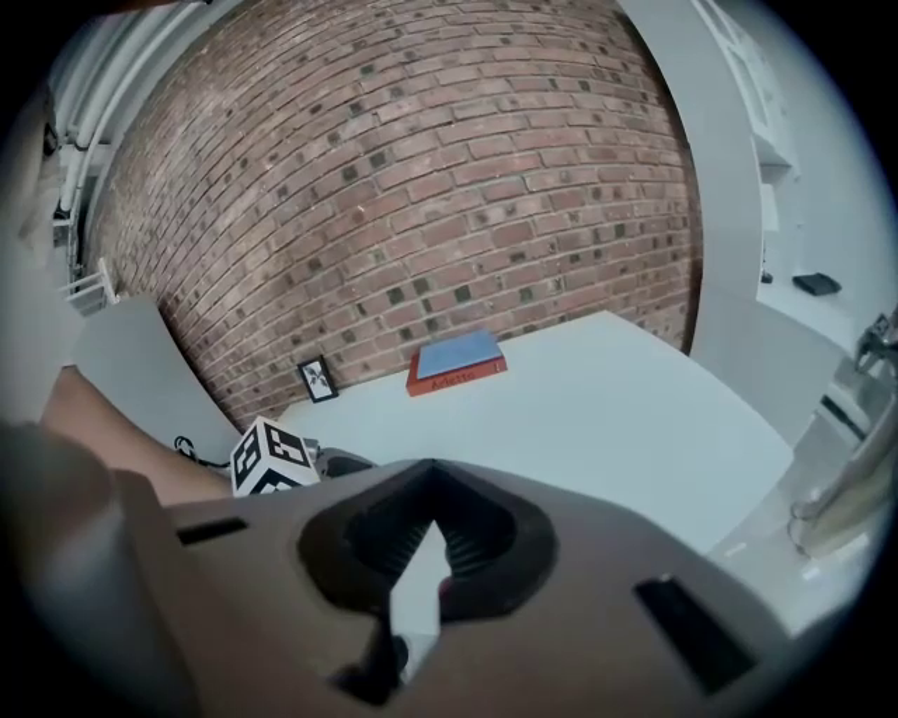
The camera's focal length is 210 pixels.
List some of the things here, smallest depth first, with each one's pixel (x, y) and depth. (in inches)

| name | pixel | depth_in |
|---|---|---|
| red book | [416, 386] | 20.4 |
| blue book | [480, 345] | 21.6 |

